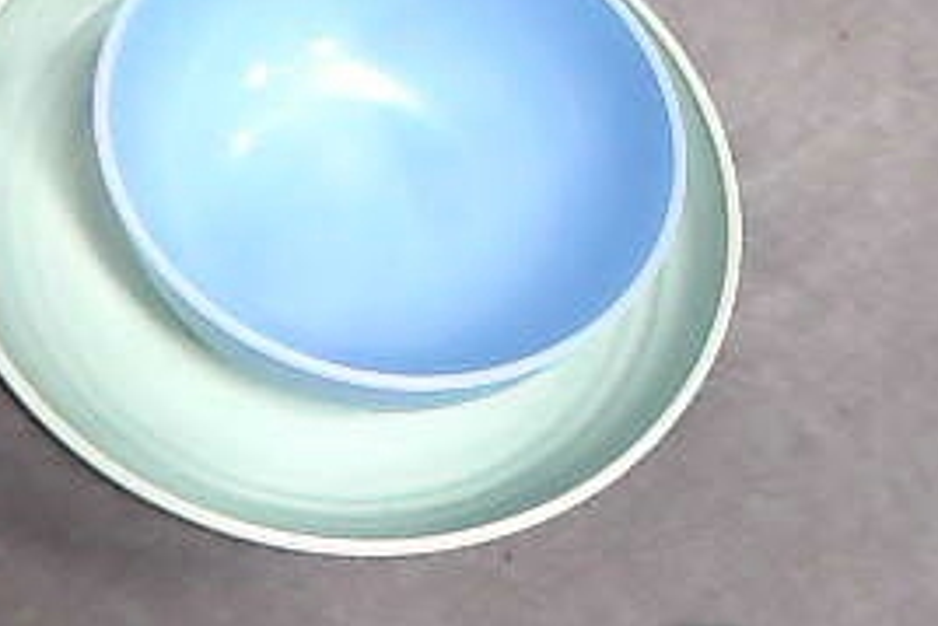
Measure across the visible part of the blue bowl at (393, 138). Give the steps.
Actual size ≈ 14.0 cm
Edge pixels: (99, 146), (684, 146)
Size in pixels = 684 − 99 = 585 px
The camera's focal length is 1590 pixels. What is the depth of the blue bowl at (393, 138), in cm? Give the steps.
Distance = focal length × actual size / size in pixels = 1590 × 14.0 / 585 = 38.1 cm
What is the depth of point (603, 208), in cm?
39.2
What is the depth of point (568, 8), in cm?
40.2
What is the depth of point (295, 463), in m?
0.37
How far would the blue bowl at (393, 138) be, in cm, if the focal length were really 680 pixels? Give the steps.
Distance = focal length × actual size / size in pixels = 680 × 14.0 / 585 = 16.3 cm
